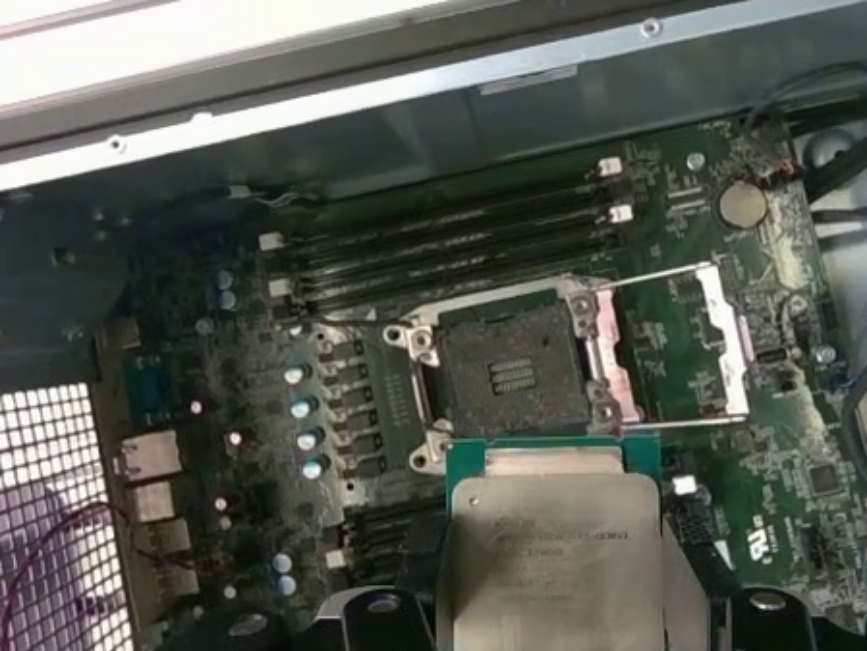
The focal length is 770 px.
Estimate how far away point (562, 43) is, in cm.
19.2
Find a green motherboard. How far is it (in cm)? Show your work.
Location: (269, 356)
Edge pixels: (182, 464), (844, 365)
Size in pixels = sqrt((844 - 182)^2 + (464 - 365)^2) = 669 px
True size ≈ 28.5 cm
Depth = focal length * true size / size in pixels = 770 * 28.5 / 669 = 32.8 cm
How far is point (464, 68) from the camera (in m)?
0.19
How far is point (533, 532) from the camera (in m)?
0.16
